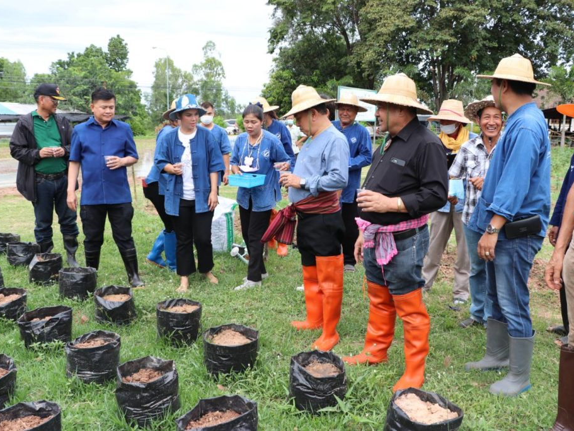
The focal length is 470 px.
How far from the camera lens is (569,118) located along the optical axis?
27.0 meters

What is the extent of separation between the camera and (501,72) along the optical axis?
2.98 meters

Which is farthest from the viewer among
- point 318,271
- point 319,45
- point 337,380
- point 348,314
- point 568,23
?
point 319,45

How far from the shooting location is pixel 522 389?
3150mm

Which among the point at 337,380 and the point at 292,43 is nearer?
the point at 337,380

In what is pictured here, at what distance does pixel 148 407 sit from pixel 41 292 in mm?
2864

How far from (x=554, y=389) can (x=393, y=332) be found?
1120 mm

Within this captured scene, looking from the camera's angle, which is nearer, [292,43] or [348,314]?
[348,314]

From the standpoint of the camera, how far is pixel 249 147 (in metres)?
5.41

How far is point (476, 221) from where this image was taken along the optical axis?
11.2 ft

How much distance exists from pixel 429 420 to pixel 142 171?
15.7 m

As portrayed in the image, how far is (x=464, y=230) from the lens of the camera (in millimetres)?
4341

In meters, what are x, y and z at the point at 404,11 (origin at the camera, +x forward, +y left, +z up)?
(24.84, -6.20, 10.81)

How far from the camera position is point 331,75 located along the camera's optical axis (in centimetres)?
3133

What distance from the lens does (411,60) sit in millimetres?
27556

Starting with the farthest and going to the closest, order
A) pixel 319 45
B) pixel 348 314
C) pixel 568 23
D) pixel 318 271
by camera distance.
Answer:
pixel 319 45 → pixel 568 23 → pixel 348 314 → pixel 318 271

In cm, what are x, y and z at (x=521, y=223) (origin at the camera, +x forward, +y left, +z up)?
(292, -145, -5)

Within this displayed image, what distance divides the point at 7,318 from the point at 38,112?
2612 millimetres

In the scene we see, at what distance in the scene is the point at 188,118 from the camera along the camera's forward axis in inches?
194

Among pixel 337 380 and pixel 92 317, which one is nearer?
pixel 337 380

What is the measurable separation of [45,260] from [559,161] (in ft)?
51.5

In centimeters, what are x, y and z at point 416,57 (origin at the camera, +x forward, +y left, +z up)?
(2742, -758, 924)

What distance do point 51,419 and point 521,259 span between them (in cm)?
291
